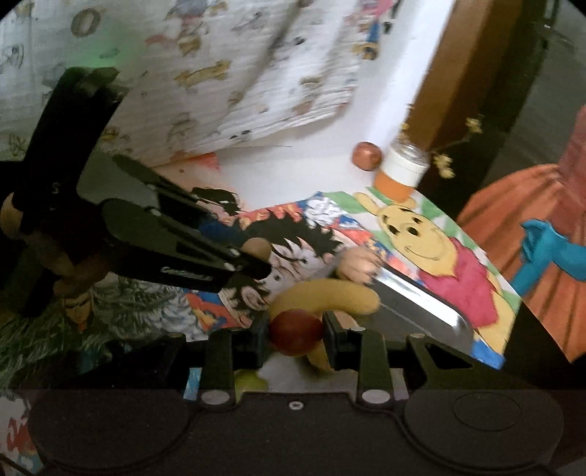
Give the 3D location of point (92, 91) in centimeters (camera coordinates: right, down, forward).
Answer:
(-8.4, -6.6, 7.3)

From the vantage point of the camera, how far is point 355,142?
0.587 m

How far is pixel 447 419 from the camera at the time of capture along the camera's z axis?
4.3 cm

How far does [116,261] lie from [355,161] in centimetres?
53.9

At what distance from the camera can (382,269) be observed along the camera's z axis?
0.330 metres

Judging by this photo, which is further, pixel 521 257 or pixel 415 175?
pixel 521 257

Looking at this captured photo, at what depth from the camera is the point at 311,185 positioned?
1.509 feet

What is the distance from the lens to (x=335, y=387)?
220mm

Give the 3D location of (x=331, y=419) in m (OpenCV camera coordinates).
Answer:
(0.007, 0.035, 0.049)

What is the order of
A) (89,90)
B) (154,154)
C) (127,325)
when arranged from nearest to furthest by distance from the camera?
(89,90), (127,325), (154,154)

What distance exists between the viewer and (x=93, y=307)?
0.200 m

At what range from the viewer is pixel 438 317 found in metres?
0.301

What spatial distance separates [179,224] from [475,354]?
34.3 cm

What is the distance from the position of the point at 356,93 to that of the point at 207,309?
1.596 feet

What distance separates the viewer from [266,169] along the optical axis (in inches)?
17.89

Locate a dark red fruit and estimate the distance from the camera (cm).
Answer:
(296, 331), 12.6 cm

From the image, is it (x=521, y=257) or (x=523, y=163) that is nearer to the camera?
(x=523, y=163)

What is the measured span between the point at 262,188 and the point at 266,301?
20.5 cm
